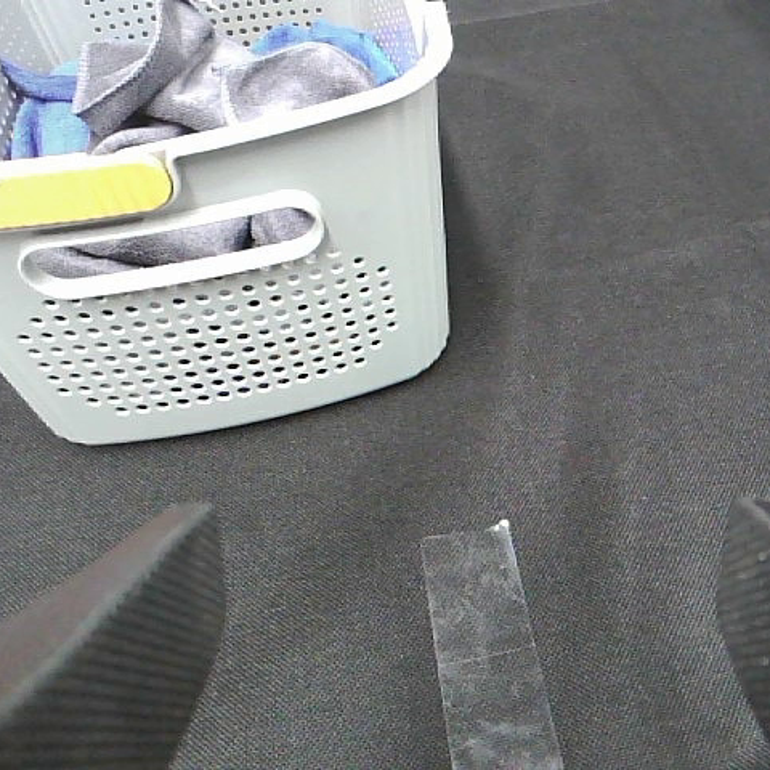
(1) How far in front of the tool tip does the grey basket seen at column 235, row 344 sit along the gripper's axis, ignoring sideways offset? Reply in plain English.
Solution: Looks like 25.8 cm.
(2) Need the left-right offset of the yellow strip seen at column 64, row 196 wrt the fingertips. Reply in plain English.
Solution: Around 14.4 cm to the left.
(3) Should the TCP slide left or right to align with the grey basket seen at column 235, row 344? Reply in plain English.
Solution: My answer: left.
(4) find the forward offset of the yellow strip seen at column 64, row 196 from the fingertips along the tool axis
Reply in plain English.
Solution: The yellow strip seen at column 64, row 196: 19.1 cm.
